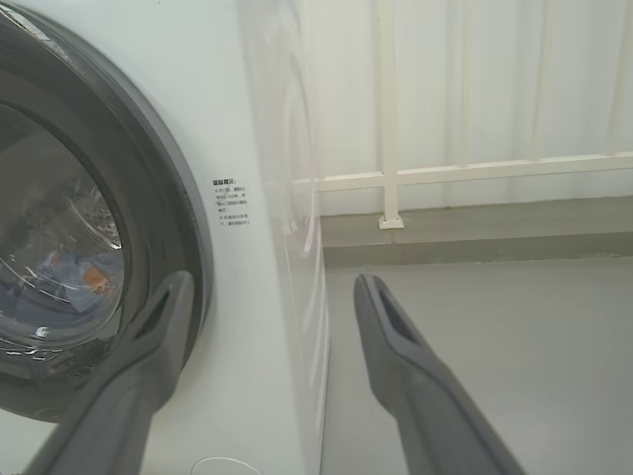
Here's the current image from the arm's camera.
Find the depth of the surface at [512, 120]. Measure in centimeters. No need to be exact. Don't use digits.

One hundred thirteen centimetres

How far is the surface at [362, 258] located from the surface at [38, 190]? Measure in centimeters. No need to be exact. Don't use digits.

Eighty-six centimetres

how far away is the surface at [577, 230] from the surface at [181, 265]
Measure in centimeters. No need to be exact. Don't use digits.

One hundred fourteen centimetres

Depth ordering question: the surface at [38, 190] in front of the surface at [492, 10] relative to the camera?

Yes

